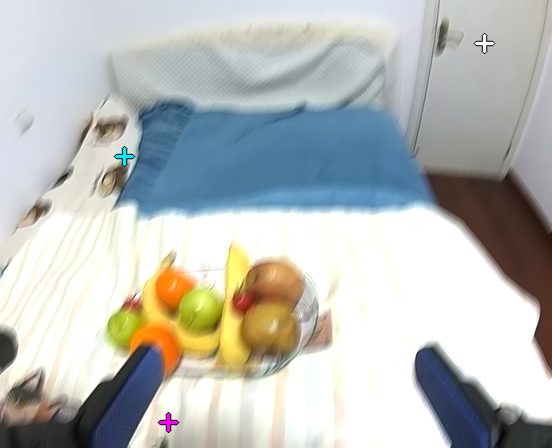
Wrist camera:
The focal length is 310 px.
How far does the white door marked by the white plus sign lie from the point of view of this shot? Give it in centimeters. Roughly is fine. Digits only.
125
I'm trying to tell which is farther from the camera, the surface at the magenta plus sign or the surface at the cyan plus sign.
surface at the cyan plus sign
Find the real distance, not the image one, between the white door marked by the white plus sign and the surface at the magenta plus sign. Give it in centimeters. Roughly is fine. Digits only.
209
